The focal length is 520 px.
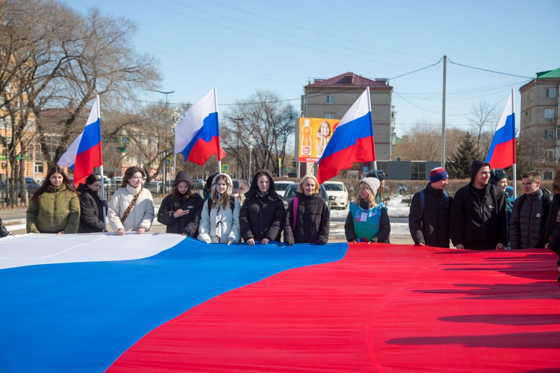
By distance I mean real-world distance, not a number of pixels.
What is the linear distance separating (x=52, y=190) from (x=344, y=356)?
5.58 meters

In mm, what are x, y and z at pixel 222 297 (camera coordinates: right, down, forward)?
(-480, 916, 4281)

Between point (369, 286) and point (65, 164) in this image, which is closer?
point (369, 286)

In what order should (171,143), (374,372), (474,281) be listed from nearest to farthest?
(374,372) < (474,281) < (171,143)

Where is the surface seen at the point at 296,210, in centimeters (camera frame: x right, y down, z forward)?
(22, 32, 675)

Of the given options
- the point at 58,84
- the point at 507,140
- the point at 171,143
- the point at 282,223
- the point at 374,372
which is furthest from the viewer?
the point at 171,143

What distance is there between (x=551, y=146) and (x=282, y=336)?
62341 mm

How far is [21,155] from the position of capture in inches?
1096

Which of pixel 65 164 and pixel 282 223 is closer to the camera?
pixel 282 223

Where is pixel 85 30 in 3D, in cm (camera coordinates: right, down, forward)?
(-1000, -803, 2659)

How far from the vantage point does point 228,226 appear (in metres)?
6.94

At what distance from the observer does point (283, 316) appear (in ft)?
11.8

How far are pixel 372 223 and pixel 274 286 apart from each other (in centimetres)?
255

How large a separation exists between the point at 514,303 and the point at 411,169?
5652cm

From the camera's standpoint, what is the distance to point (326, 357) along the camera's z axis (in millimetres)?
2900

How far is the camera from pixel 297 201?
675 centimetres

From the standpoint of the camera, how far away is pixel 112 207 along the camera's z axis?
7.12 metres

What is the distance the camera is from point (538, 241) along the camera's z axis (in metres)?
6.13

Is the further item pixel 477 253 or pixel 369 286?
pixel 477 253

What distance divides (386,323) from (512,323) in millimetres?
757

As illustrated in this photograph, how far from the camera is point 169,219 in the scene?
23.2 feet

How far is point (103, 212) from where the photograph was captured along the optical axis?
784 centimetres

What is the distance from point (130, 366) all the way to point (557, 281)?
326 centimetres
